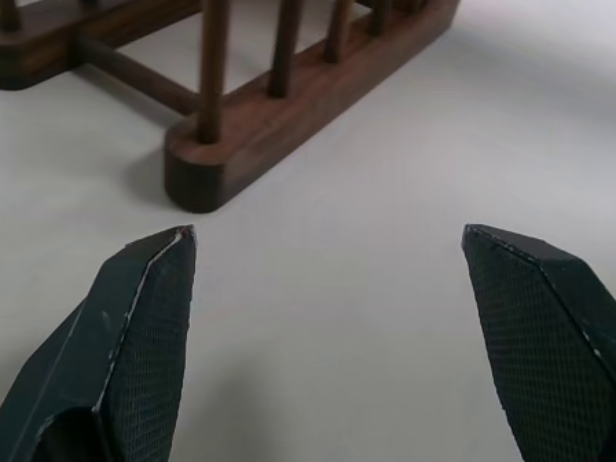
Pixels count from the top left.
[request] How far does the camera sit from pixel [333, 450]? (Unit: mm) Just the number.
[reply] 124
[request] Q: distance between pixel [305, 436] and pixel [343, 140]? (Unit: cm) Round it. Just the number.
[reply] 12
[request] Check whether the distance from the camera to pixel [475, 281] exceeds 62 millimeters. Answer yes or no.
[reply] Yes
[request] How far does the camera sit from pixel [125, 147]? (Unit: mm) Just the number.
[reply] 188
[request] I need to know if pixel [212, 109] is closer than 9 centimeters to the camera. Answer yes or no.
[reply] No
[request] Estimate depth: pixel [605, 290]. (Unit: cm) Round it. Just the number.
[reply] 8
